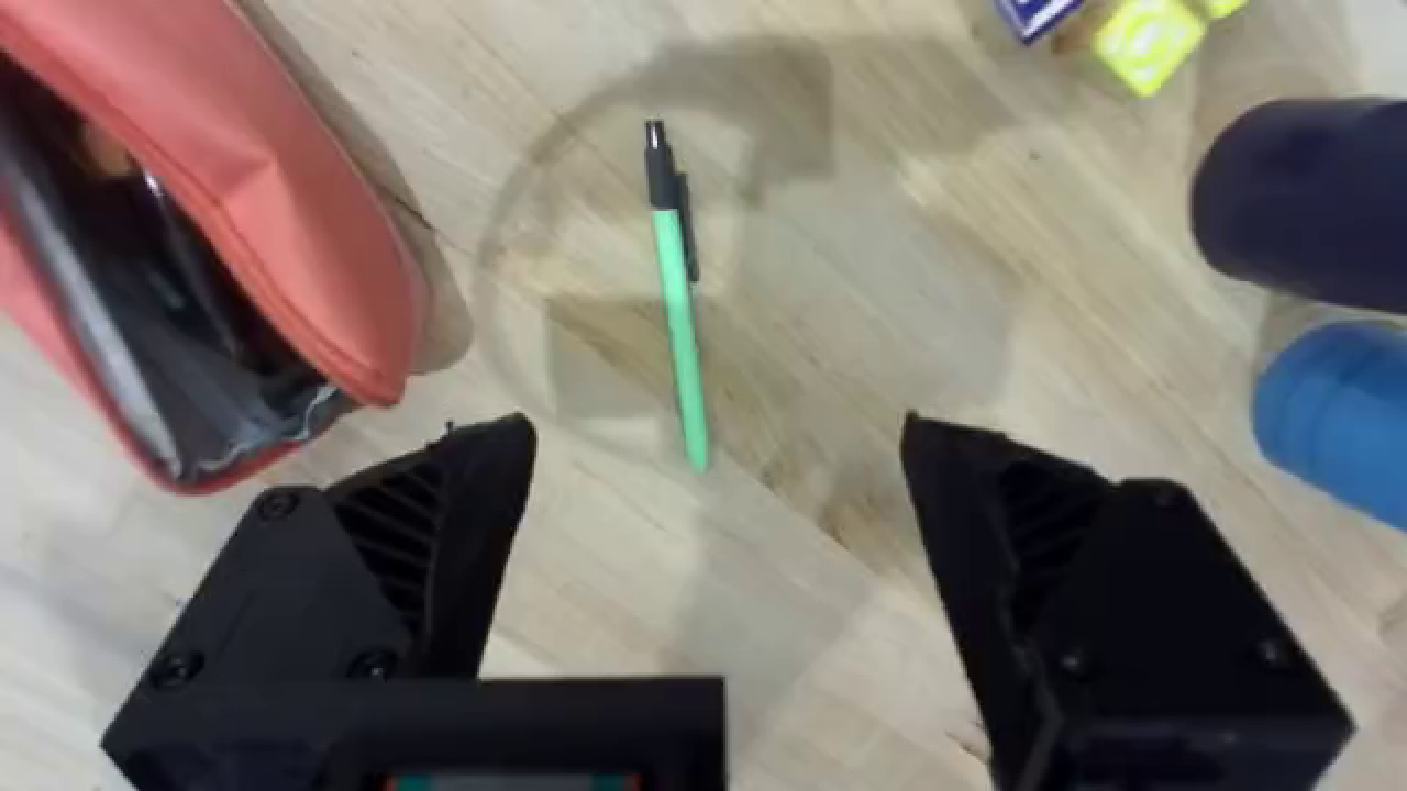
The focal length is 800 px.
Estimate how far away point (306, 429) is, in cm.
29.1
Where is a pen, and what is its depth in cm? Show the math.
Location: (678, 328)
Edges: (660, 121), (700, 470)
Size in pixels = sqrt((700 - 660)^2 + (470 - 121)^2) = 351 px
Actual size ≈ 14.4 cm
Distance from the camera = focal length * actual size / size in pixels = 800 * 14.4 / 351 = 32.8 cm
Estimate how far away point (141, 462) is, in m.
0.246
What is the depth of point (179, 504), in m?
0.346
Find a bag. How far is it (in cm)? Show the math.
Location: (223, 244)
Edges: (24, 332), (317, 112)
Size in pixels = sqrt((317 - 24)^2 + (332 - 112)^2) = 366 px
Actual size ≈ 10.8 cm
Distance from the camera = focal length * actual size / size in pixels = 800 * 10.8 / 366 = 23.6 cm
